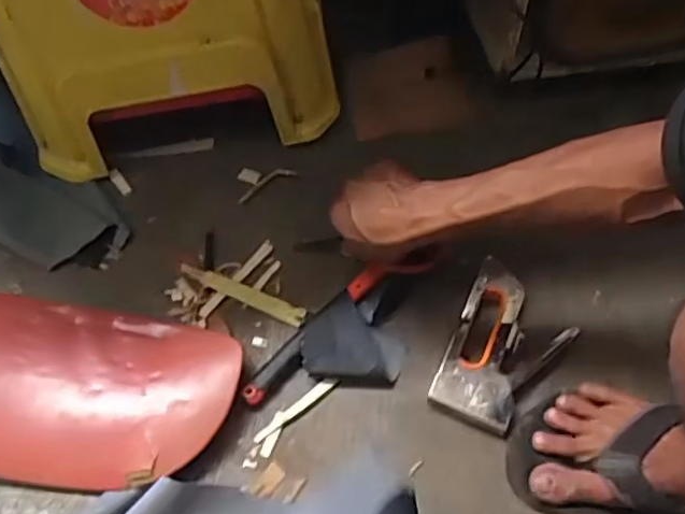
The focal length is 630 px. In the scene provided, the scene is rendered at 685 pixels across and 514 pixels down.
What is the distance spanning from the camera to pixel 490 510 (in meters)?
0.599

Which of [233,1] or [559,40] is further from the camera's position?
[559,40]

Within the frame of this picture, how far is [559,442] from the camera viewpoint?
595 millimetres

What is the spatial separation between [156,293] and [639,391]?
0.533m

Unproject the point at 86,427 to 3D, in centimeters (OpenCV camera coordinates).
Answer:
(-24.7, 16.4, 62.0)

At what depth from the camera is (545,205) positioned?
50.2cm

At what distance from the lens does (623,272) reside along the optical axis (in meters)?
0.692

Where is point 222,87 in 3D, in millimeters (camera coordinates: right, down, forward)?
(-134, -189, 693)

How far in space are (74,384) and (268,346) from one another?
0.194 meters

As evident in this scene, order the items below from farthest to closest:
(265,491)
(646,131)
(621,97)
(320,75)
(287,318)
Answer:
1. (621,97)
2. (320,75)
3. (287,318)
4. (265,491)
5. (646,131)

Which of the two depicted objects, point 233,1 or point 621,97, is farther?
point 621,97

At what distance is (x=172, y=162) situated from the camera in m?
0.791

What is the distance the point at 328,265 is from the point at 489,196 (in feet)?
0.869

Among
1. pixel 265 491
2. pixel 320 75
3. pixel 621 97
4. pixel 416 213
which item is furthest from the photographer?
pixel 621 97

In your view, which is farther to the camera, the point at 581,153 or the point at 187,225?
the point at 187,225

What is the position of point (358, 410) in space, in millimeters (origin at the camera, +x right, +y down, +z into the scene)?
(16, 151, 635)

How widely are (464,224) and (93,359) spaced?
1.305 ft

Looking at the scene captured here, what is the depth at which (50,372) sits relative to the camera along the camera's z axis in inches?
25.12

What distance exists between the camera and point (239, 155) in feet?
2.615

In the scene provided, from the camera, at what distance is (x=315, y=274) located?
2.426 ft

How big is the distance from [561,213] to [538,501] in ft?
0.879

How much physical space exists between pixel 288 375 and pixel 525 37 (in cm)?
48.2

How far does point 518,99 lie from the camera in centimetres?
83.3
